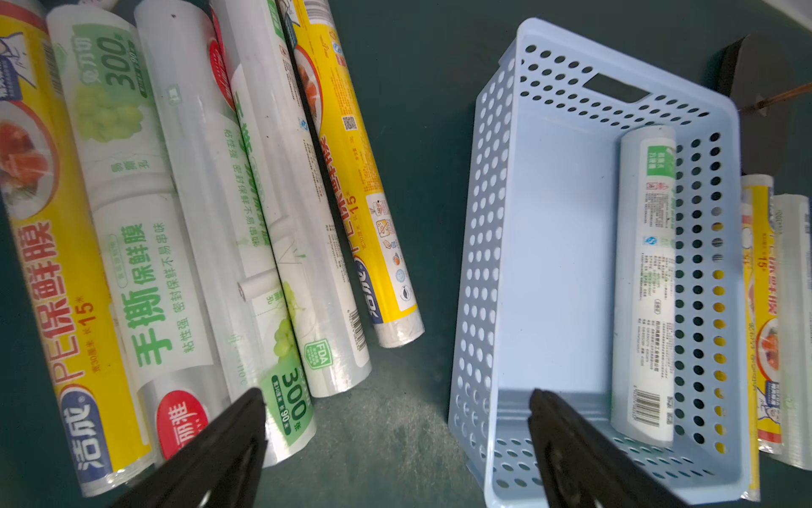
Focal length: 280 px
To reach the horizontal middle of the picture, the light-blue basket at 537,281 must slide left.
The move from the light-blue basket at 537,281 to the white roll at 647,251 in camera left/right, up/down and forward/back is 10 cm right, 3 cm up and 1 cm back.
